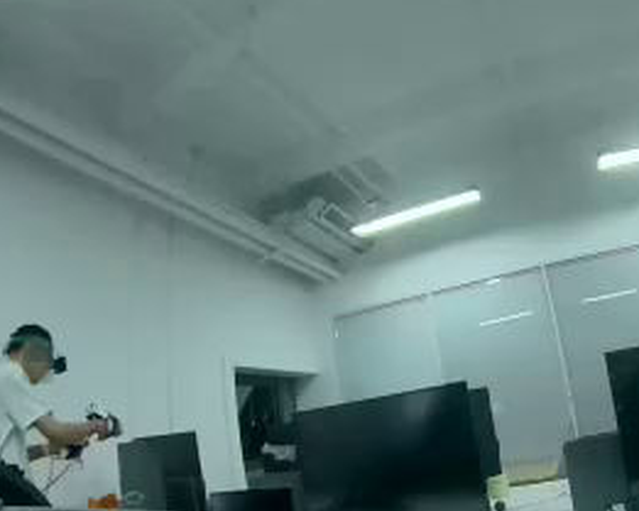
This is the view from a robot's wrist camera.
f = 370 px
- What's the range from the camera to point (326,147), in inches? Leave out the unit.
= 149.3
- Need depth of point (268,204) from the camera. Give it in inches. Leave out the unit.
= 178.9
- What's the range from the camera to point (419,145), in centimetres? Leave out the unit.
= 370.7
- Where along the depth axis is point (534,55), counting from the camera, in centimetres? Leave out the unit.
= 266.0
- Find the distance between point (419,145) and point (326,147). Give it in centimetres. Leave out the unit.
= 90.0
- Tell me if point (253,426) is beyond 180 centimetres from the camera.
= Yes
